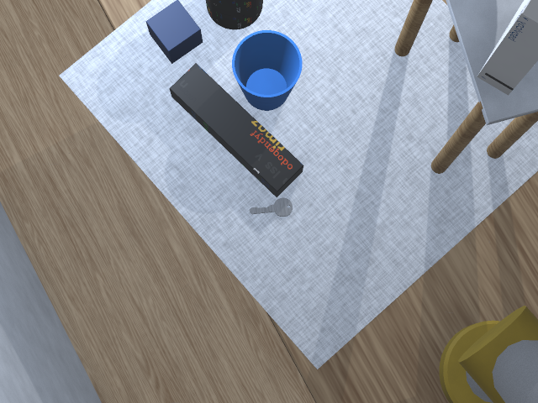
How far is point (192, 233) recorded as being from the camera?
1.926 meters

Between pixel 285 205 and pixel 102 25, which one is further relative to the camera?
pixel 102 25

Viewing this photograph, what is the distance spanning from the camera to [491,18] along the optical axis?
961 millimetres

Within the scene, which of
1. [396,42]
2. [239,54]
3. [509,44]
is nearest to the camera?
[509,44]

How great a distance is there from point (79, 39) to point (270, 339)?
710mm

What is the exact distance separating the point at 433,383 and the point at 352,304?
0.132 m

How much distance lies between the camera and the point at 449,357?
45.07 inches

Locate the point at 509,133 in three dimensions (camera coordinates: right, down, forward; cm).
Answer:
(27.1, -7.6, 111.9)

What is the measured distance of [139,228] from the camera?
192.6 cm

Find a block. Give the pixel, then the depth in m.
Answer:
[174, 31], 1.199 m

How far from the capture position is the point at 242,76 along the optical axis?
1200 millimetres

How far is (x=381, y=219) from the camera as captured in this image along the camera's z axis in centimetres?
120.7

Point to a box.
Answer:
(236, 130)

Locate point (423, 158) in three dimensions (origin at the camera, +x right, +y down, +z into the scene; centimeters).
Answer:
(18.9, -5.3, 122.2)

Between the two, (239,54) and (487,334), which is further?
(239,54)

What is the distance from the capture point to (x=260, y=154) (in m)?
1.182

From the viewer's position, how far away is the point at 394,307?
1.190 m

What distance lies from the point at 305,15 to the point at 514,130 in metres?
0.315

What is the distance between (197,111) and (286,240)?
0.188m
